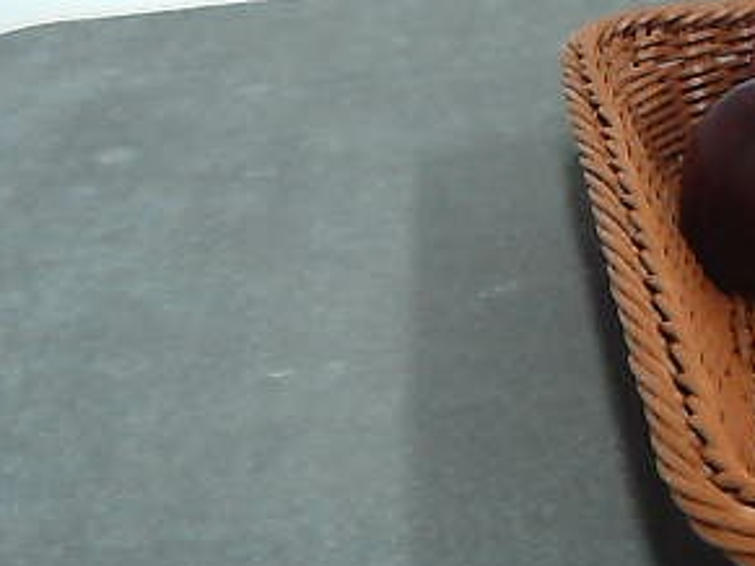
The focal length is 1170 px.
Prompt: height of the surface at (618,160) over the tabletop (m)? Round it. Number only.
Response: 0.06

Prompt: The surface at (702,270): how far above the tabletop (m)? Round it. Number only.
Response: 0.02

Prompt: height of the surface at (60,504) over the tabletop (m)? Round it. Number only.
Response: 0.00

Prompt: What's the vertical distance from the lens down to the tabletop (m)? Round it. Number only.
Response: 0.21

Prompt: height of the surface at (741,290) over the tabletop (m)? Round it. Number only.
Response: 0.02

